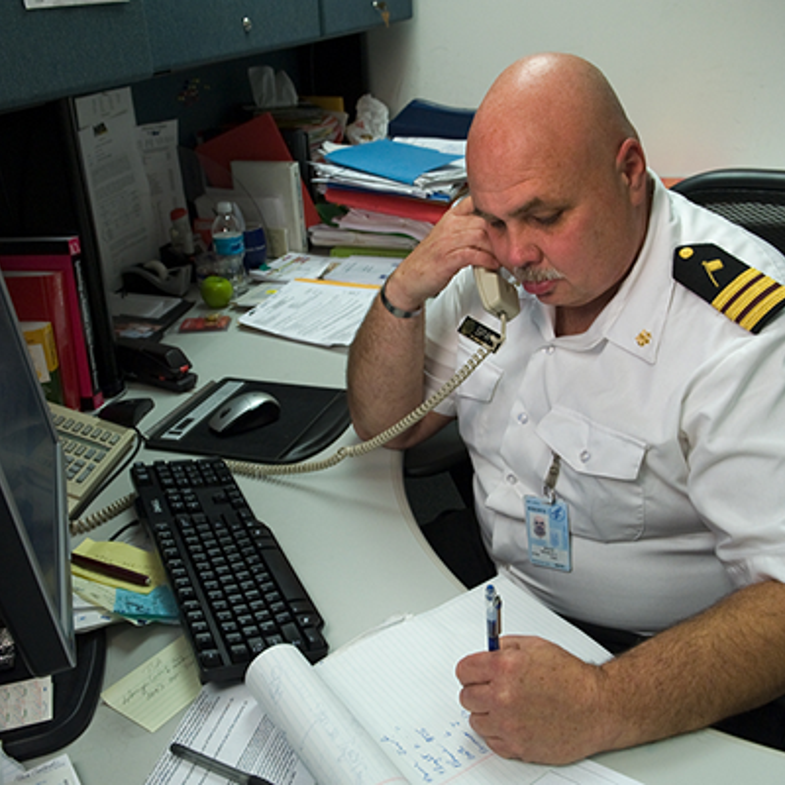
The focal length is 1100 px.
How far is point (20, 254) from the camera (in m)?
1.31
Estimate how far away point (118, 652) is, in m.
0.98
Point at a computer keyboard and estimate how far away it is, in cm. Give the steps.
Position in the image: (222, 568)
Edge pixels: (159, 462), (309, 660)
Apparent size = sqrt((309 - 159)^2 + (660 - 462)^2) = 248 px
Real size: about 23.0 cm
Distance from the camera = focal length * real size / apparent size = 1100 * 23.0 / 248 = 102.0 cm
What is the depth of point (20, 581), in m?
0.79
